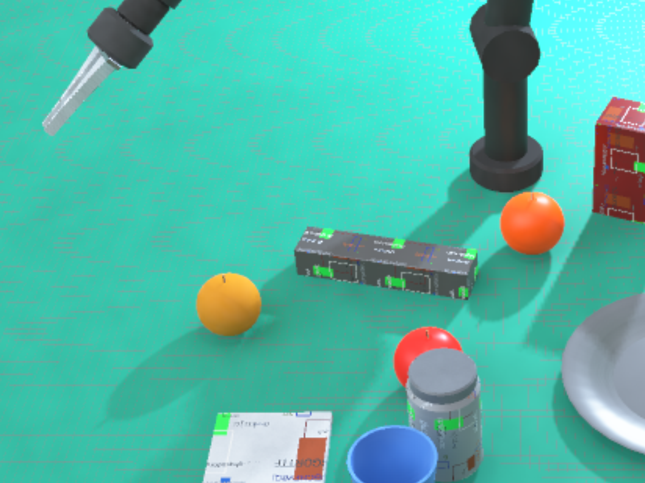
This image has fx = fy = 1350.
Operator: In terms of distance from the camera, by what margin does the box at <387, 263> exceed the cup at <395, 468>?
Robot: It's 25 centimeters deeper.
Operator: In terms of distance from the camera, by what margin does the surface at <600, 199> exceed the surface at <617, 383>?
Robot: It's 22 centimeters deeper.
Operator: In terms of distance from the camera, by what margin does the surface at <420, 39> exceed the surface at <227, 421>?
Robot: It's 59 centimeters deeper.
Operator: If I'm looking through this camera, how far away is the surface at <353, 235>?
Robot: Its depth is about 156 centimeters.
